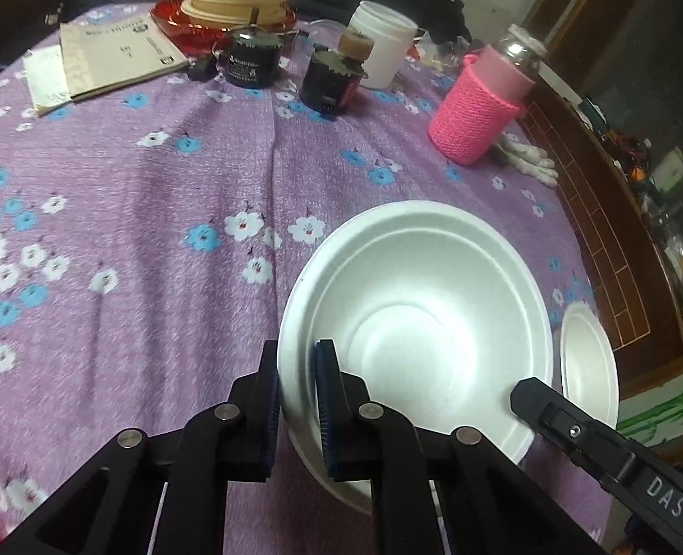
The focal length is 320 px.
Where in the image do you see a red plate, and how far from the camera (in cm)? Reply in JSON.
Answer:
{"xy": [172, 25], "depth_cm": 24.4}

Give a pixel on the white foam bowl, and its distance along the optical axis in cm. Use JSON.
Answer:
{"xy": [422, 320], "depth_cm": 16.2}

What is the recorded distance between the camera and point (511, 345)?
0.15 meters

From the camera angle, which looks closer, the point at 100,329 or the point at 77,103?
the point at 100,329

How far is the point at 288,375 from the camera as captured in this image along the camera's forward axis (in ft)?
0.33

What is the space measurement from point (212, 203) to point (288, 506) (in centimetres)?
19.9

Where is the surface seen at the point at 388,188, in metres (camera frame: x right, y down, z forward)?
(0.044, -0.079, 0.279)

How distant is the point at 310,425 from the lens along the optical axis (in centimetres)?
9.8

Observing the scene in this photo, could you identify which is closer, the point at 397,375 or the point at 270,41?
the point at 397,375

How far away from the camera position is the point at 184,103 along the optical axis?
0.24 metres

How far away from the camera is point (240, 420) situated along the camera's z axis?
73 mm

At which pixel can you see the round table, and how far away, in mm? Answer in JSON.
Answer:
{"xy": [131, 185], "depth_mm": 185}

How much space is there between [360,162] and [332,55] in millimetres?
123

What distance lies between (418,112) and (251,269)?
336mm

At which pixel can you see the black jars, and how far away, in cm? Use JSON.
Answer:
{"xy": [251, 62], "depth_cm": 26.2}

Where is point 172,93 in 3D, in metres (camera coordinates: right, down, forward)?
(-0.162, -0.184, 0.246)

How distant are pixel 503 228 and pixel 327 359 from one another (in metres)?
0.30

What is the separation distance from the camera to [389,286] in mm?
156

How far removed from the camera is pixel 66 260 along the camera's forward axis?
0.483ft

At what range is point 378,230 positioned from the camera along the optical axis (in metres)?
0.14

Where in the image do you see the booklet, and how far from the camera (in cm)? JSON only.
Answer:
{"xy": [122, 56], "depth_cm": 23.4}
